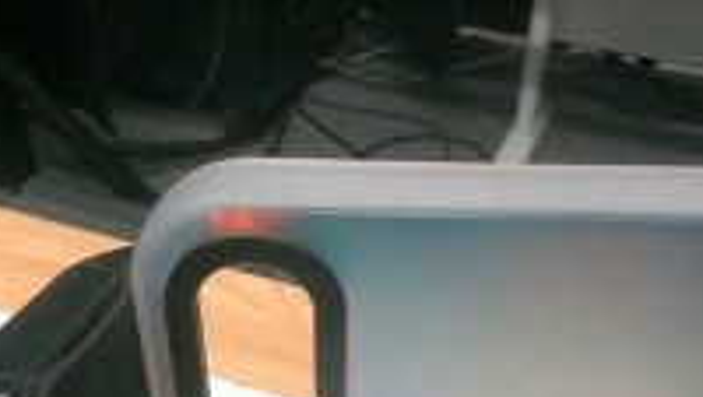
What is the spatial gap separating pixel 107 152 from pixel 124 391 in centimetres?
151.6

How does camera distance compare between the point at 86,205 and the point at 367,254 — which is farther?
the point at 86,205

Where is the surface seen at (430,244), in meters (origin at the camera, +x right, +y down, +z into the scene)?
(0.008, 0.004, 0.072)

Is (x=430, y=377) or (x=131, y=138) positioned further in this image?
(x=131, y=138)

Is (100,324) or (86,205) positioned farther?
(86,205)

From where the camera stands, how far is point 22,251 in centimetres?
49.8

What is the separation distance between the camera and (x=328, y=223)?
72 millimetres

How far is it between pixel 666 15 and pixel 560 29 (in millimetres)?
208

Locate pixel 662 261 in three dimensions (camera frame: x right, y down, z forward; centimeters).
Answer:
(3.0, 0.6, 7.3)

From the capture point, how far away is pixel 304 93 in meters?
1.922

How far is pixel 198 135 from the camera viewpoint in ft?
5.693

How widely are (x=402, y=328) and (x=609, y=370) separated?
0.074 feet

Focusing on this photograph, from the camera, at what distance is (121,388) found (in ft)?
0.265

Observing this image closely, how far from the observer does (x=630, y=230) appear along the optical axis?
0.234ft

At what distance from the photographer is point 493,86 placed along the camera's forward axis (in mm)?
1948

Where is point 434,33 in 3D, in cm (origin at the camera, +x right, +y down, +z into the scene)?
(18.4, -36.3, 170.7)

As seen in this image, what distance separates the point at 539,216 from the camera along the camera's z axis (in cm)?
7.1

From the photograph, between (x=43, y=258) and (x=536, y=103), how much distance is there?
1.340 meters

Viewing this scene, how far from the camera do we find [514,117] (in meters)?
1.828

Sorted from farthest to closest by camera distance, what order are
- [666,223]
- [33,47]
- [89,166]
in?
[89,166] > [33,47] > [666,223]

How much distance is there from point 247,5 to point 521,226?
1.498m

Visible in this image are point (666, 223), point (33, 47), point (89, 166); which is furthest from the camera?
point (89, 166)
